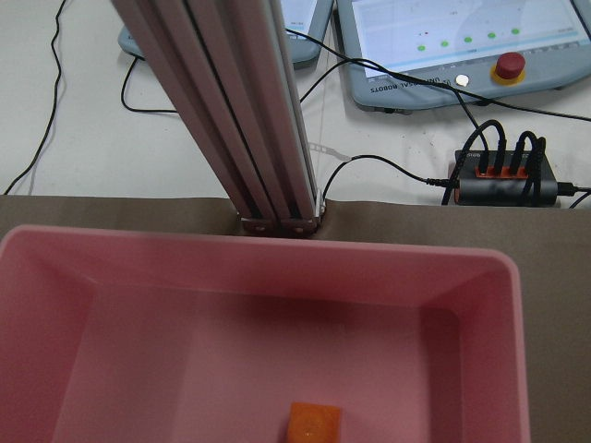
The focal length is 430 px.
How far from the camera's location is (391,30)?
0.550 m

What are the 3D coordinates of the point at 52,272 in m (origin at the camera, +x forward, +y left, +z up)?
(0.321, 0.184, -0.040)

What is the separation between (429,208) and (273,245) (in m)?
0.162

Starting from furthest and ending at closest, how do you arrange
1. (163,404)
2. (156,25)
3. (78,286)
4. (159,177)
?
(159,177)
(78,286)
(163,404)
(156,25)

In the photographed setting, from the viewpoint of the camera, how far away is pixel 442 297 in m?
0.301

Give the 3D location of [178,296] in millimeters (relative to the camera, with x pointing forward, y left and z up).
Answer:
(355, 98, -64)

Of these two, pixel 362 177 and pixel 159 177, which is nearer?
pixel 362 177

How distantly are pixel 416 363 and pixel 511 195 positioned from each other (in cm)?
22.2

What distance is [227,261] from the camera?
11.38 inches

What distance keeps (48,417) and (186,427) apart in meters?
0.107

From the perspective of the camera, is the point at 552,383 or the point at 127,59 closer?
the point at 552,383

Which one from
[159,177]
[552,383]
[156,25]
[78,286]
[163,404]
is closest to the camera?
[156,25]

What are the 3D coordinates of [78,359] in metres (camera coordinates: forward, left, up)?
(0.346, 0.178, -0.113)

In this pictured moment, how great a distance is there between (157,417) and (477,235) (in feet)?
0.930

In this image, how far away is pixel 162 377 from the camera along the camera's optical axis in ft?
1.082

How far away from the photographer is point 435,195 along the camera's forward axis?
1.564 feet

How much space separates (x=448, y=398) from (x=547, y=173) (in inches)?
10.61

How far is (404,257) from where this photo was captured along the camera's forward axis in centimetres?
24.5

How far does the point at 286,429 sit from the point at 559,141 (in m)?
0.426

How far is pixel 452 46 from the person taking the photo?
523 mm

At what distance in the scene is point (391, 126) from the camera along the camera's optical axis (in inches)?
20.60

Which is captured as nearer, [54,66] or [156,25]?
[156,25]

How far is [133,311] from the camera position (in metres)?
0.355
